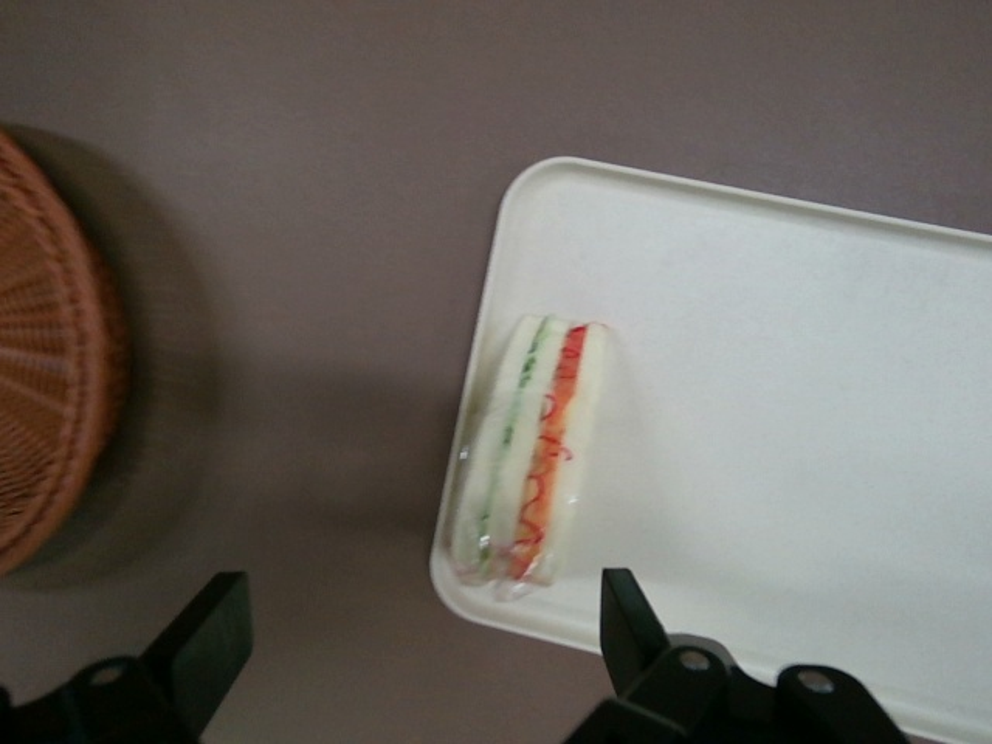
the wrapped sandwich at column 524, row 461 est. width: 0.05 m
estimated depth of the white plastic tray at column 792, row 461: 0.33 m
